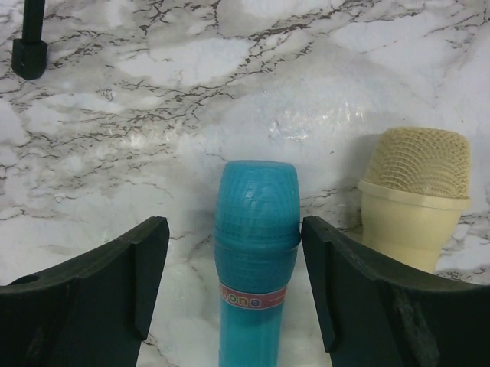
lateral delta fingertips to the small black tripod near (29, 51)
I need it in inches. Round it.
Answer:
4 in left
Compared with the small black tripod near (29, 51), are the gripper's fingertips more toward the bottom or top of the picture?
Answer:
bottom
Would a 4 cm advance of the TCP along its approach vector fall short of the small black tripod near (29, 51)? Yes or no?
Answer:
yes
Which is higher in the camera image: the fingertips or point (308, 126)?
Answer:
point (308, 126)
